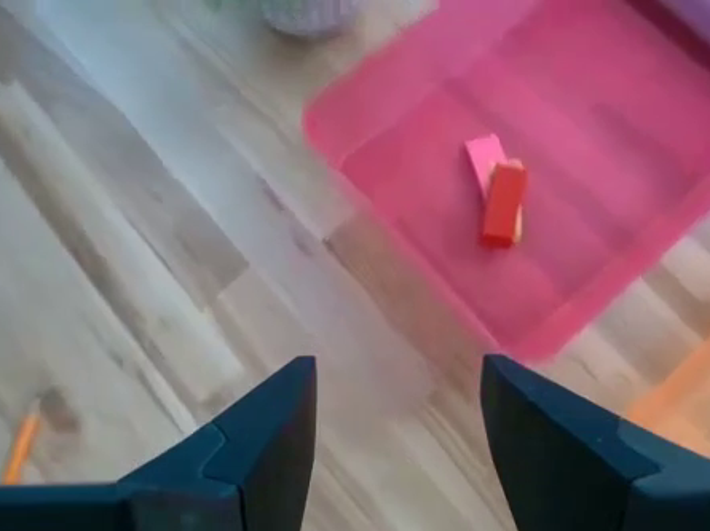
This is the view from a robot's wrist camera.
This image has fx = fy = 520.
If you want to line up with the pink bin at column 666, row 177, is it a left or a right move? right
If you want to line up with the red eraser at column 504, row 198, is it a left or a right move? right
